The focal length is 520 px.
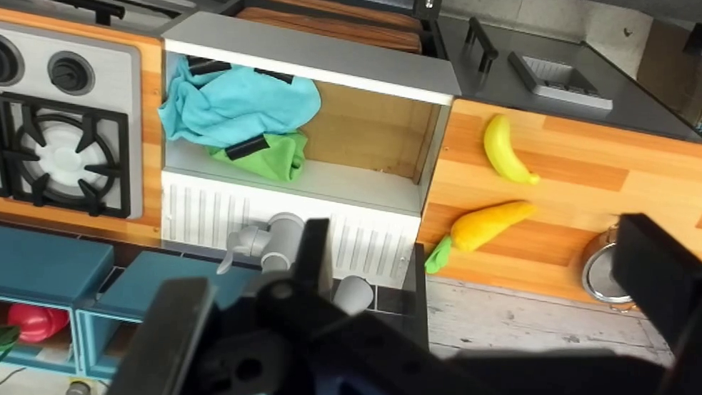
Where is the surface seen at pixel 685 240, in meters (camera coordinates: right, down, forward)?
(0.434, 0.056, 0.653)

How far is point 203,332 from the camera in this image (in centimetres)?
10.3

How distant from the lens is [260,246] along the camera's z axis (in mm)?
682

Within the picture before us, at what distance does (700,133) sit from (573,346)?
0.312 meters

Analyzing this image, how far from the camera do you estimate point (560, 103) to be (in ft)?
2.098

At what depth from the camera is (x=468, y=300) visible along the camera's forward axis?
70.0 centimetres

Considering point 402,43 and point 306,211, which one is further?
point 402,43

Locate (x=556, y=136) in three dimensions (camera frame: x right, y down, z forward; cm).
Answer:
(24.2, -7.2, 60.0)

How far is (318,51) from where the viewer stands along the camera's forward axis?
670 millimetres

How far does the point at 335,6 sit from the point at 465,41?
27.0cm

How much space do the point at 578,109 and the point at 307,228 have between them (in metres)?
0.580

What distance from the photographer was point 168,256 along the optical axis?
0.709 meters

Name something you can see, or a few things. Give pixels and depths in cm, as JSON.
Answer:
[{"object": "tabletop", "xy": [665, 195], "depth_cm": 62.4}, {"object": "yellow carrot", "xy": [490, 225], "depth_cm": 65.2}]

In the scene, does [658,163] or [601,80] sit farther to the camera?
[601,80]

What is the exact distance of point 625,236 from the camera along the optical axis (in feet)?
0.497

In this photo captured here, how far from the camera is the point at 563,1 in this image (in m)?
1.080
